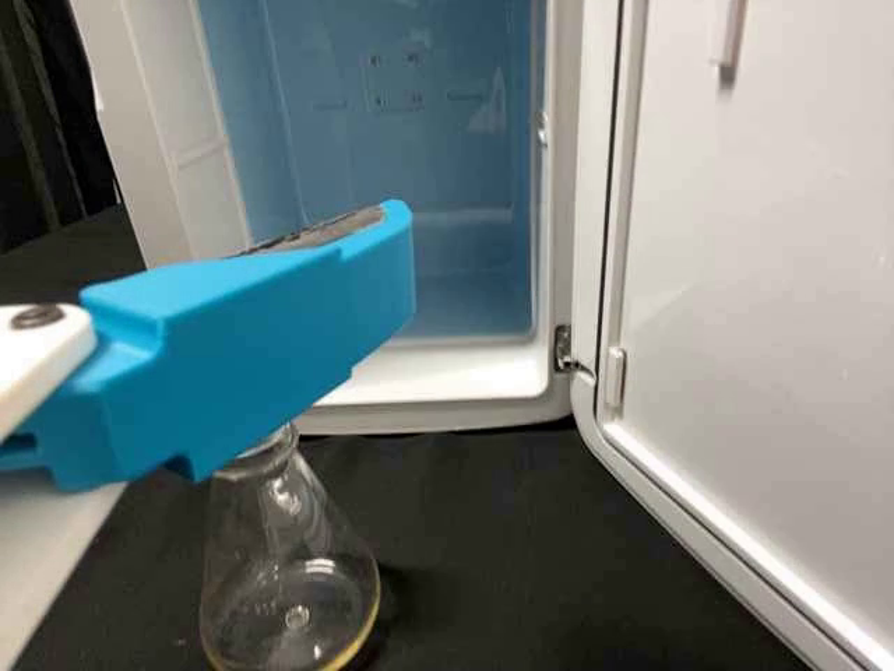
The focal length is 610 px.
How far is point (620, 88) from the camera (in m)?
0.272
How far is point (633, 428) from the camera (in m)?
0.335
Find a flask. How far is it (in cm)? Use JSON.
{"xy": [287, 573], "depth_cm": 26.7}
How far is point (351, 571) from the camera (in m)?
0.284
